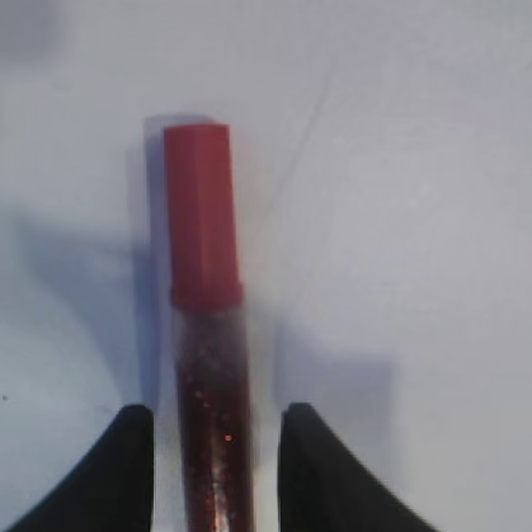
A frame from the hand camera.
| left/right shift for the red glitter glue tube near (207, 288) | left by 0.2 cm |
| camera range to the red glitter glue tube | 11.1 cm |
